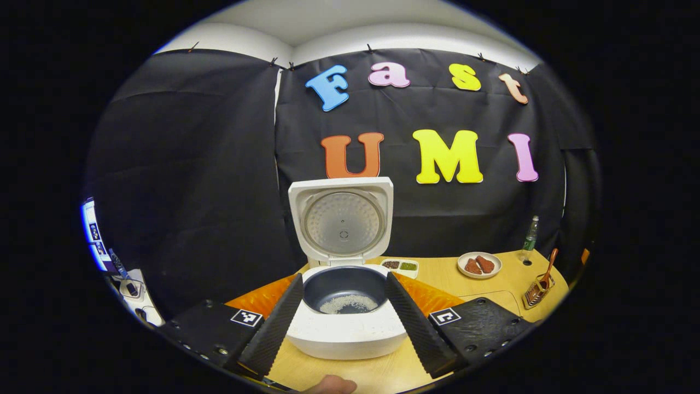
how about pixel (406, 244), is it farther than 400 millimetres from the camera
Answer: Yes.
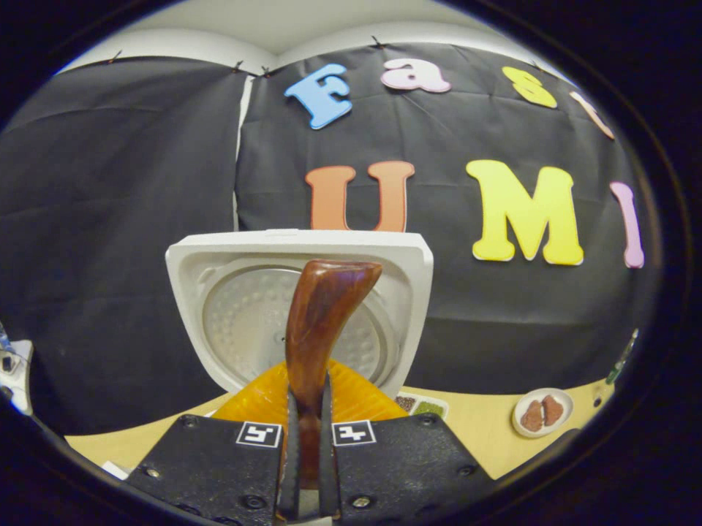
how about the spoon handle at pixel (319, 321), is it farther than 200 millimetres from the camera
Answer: No.
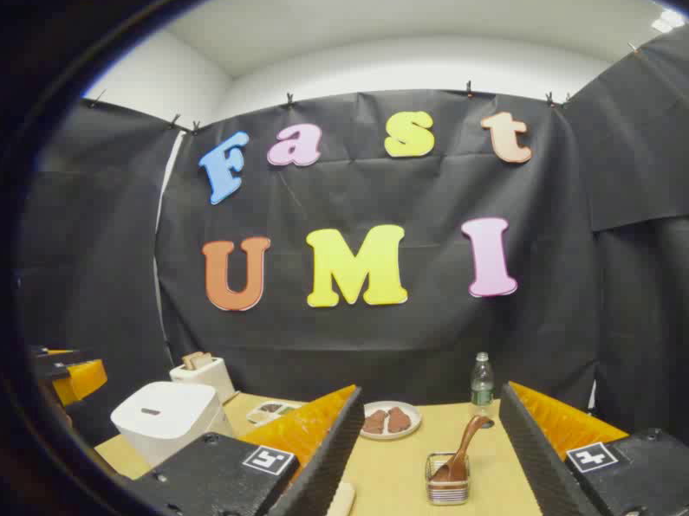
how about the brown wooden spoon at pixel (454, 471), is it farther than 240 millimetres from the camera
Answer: Yes.
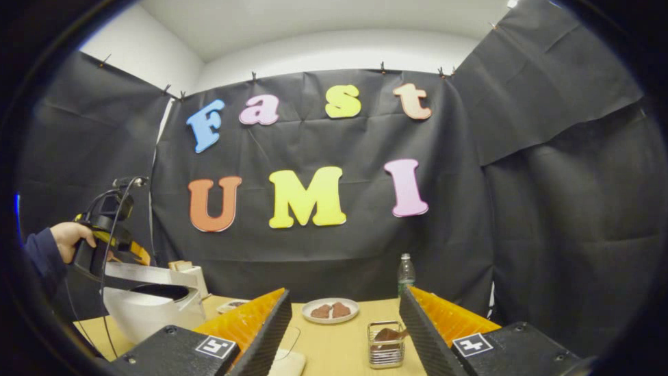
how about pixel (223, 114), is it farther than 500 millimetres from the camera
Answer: Yes.
